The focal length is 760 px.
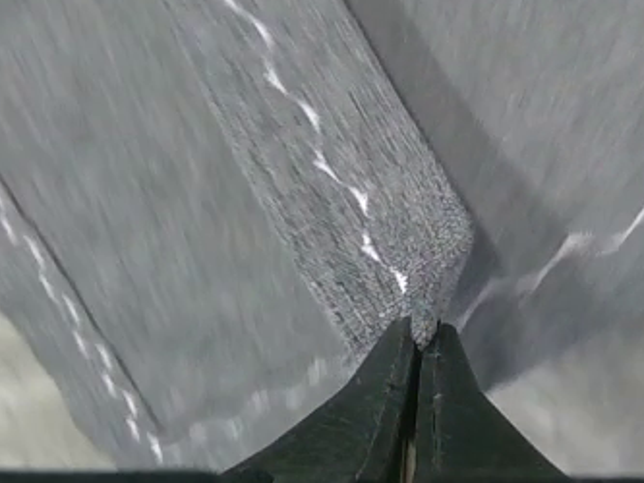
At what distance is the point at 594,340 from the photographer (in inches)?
8.48

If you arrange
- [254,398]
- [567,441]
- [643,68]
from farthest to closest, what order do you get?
[254,398]
[567,441]
[643,68]

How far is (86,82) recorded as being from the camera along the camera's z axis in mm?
241

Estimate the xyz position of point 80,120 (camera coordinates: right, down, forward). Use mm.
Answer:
(-72, -36, 244)

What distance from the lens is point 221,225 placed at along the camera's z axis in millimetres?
239

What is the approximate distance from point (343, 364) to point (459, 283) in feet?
0.147

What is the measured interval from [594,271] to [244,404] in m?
0.118

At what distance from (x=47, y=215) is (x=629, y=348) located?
184 millimetres

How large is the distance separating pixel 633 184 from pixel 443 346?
109mm

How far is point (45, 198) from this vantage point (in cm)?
25.2

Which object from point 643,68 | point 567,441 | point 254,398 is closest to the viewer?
point 643,68

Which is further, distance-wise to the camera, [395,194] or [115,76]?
[115,76]

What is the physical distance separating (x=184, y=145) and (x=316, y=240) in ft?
0.163

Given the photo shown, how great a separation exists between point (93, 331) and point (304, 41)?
0.116 metres

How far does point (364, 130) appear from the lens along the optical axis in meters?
0.216

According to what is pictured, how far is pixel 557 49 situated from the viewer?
20.2 cm

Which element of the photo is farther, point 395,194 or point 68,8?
point 68,8

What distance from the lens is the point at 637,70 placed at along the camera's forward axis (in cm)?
19.7

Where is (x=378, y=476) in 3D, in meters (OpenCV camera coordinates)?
(0.006, 0.023, 0.076)

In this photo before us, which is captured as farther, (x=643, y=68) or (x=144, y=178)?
(x=144, y=178)

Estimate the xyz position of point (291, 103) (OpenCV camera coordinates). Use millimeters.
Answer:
(-8, -39, 221)

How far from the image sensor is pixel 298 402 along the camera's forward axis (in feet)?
0.801

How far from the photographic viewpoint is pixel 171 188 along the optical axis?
24.1 cm
